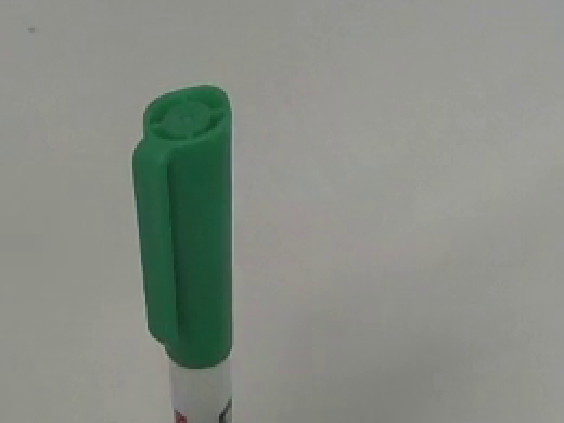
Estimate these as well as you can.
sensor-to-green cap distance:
4.2 inches
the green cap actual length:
1.6 inches
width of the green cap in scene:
0.5 inches
